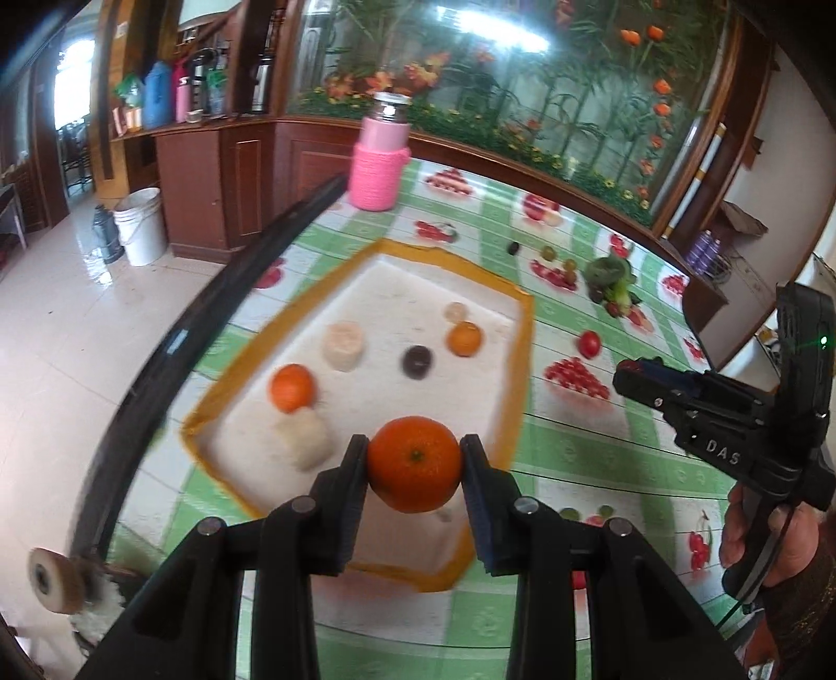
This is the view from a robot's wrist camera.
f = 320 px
Out of the orange tangerine seen at (413,463) and the pink bottle seen at (378,156), which is closer in? Answer in JSON.
=> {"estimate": "orange tangerine"}
is the dark fruit seen at (416,361) thinner than 6 cm across
Answer in JSON.
=> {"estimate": true}
Along the viewing direction, how far away is the dark fruit seen at (416,361)? [centimeters] Roughly is fine. Answer in JSON.
=> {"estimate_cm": 26}
